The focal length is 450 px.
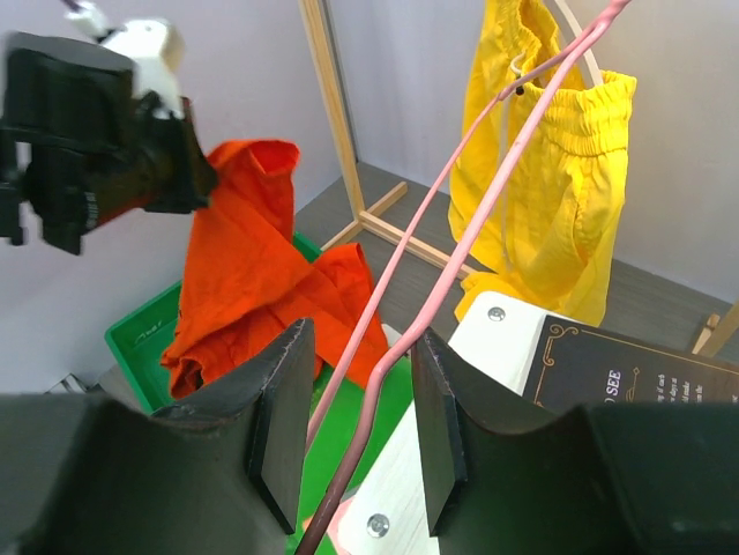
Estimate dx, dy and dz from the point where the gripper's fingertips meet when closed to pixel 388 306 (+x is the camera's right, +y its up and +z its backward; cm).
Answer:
(3.2, -3.3, -62.8)

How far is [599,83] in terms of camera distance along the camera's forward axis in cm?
33.9

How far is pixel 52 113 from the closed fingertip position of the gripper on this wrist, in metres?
0.253

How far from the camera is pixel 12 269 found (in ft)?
2.130

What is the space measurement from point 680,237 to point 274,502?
772 millimetres

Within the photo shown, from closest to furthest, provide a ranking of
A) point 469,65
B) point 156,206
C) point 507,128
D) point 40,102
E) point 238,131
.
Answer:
point 40,102 → point 156,206 → point 507,128 → point 469,65 → point 238,131

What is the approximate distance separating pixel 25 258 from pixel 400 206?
0.646 m

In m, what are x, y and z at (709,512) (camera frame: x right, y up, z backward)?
(0.022, -0.015, -0.029)

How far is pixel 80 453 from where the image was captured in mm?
35

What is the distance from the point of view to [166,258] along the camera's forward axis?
2.718 ft

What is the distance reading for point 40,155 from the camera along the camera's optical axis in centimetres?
28.4

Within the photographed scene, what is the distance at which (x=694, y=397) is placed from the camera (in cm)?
25.3

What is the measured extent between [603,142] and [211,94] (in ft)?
2.139

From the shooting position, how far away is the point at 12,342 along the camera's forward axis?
691mm

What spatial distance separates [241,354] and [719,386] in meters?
0.527

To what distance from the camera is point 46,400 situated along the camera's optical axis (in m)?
0.034

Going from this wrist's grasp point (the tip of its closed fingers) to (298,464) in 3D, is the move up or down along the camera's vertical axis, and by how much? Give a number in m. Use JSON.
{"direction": "down", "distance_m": 0.029}

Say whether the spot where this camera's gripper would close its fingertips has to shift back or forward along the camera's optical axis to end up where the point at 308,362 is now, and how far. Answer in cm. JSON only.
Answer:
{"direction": "back", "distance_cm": 2.2}

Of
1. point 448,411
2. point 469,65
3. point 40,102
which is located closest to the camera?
point 448,411

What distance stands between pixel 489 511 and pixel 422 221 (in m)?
0.860

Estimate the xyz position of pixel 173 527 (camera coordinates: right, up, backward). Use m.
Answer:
(-0.023, -0.029, -0.051)

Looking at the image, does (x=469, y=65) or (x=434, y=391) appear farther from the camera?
(x=469, y=65)

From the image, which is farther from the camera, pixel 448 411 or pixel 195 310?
pixel 195 310

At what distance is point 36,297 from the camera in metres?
0.690

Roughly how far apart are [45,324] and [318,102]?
63.9 centimetres

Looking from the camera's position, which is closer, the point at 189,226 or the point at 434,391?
the point at 434,391

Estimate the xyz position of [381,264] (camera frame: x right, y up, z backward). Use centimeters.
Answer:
(1.9, 2.4, -84.4)
